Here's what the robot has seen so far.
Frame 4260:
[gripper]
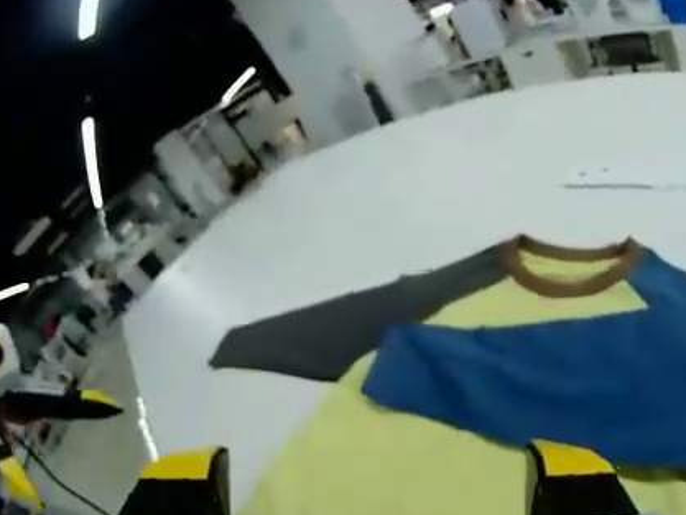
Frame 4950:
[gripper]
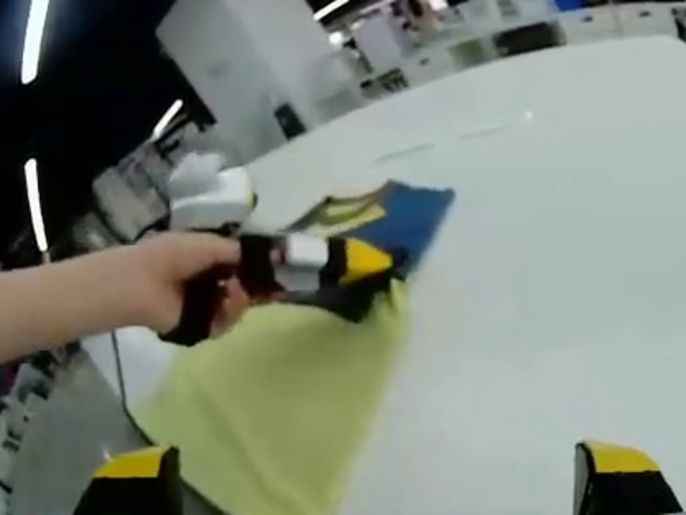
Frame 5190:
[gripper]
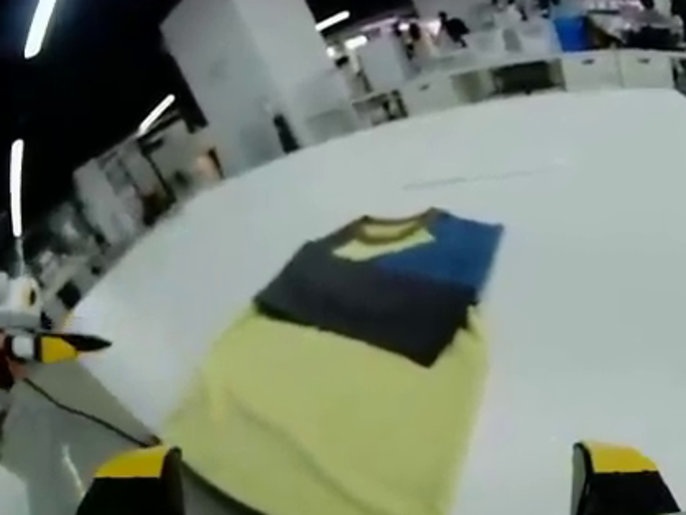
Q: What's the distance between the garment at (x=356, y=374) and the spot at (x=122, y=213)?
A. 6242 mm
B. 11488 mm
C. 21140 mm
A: A
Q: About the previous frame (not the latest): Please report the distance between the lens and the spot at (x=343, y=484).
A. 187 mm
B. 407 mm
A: A
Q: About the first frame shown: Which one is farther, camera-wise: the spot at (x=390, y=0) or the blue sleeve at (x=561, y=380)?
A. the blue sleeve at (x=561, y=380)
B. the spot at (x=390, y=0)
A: B
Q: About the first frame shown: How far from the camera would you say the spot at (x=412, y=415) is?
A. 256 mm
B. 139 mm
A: A
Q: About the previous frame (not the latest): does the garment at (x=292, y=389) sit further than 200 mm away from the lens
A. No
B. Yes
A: B
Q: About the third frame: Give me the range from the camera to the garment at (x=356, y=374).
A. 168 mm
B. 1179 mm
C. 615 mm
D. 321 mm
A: D
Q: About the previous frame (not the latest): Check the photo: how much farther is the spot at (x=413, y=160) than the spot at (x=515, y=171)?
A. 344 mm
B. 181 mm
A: B
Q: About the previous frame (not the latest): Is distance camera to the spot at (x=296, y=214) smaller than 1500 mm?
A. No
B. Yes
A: B
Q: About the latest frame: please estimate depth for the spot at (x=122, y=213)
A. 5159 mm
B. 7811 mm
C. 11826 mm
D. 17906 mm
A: A
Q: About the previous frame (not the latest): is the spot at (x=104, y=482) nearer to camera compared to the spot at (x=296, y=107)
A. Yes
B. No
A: A
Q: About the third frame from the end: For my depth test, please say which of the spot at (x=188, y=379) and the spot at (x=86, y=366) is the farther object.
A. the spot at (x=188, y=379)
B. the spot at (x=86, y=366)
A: B
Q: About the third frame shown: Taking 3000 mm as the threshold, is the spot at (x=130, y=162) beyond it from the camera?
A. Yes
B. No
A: A
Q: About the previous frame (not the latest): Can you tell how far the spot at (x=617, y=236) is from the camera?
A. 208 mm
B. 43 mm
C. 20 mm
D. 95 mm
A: A
